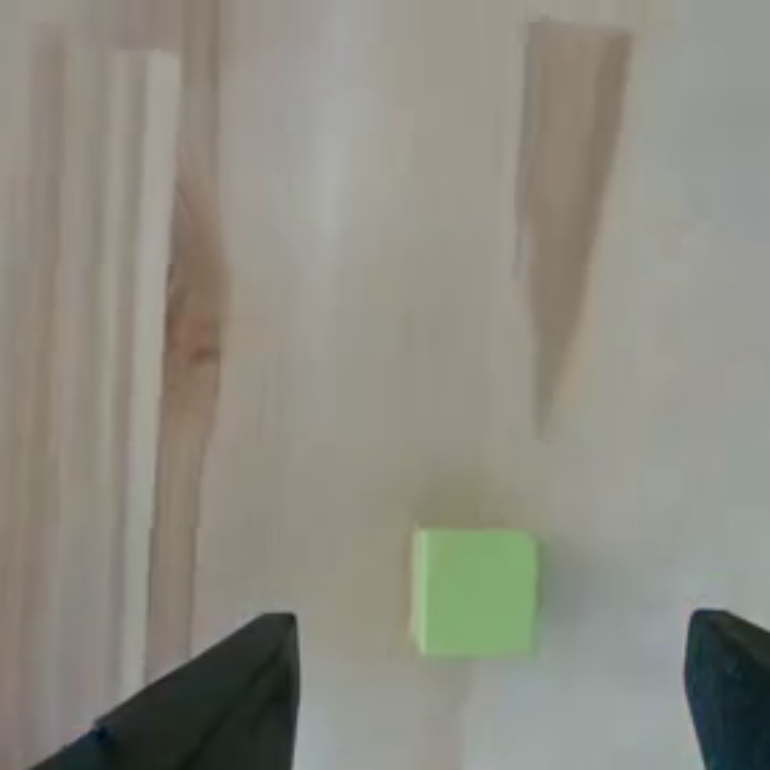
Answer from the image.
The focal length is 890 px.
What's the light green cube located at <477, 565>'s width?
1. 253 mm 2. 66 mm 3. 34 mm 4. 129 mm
3. 34 mm
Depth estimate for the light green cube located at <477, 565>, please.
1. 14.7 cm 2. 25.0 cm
2. 25.0 cm
